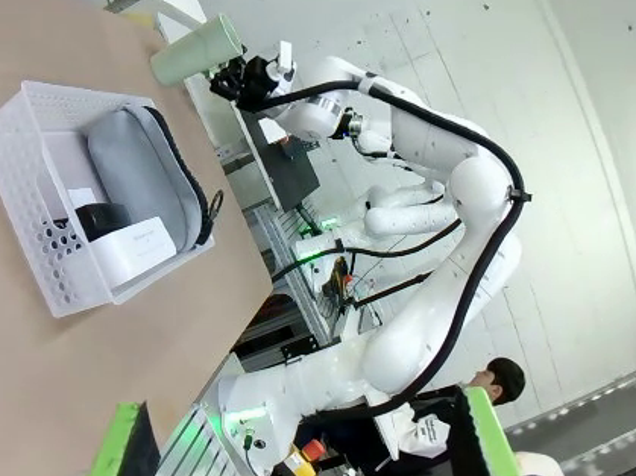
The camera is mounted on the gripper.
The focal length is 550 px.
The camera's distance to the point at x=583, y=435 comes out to three hundred thirteen centimetres.
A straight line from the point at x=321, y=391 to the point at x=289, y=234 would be one hundred forty-five centimetres long.
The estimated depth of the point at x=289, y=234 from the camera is two hundred thirty-six centimetres.
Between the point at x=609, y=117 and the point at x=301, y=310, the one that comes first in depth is the point at x=301, y=310.
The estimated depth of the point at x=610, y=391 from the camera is three hundred forty-two centimetres.
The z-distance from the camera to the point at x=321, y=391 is ninety-five centimetres.
